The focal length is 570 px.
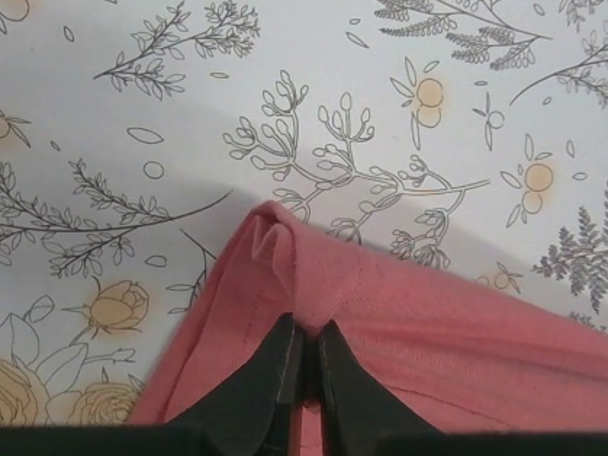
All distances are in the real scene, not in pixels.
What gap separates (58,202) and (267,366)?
112 mm

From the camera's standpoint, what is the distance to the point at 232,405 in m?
0.085

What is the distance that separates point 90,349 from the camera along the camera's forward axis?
191mm

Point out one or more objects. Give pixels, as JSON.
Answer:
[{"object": "pinched cloth", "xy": [295, 278]}]

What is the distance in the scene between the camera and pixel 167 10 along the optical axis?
0.185m

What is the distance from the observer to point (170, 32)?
186mm

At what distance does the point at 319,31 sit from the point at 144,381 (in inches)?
5.31

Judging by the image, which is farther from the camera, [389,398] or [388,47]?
[388,47]

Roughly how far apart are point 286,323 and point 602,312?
0.172 m

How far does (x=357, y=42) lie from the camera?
20.1cm

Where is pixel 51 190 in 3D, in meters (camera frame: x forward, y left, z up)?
(0.183, 0.080, 0.012)

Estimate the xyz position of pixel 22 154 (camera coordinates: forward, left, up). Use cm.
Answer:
(17.9, 8.8, 2.3)

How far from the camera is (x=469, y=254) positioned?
8.74 inches

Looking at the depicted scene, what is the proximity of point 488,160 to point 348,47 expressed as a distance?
69 mm

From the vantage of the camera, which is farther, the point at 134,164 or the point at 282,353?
the point at 134,164

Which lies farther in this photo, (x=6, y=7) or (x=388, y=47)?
(x=388, y=47)

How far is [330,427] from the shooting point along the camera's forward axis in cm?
7.7

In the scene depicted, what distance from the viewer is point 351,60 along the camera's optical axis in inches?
7.93
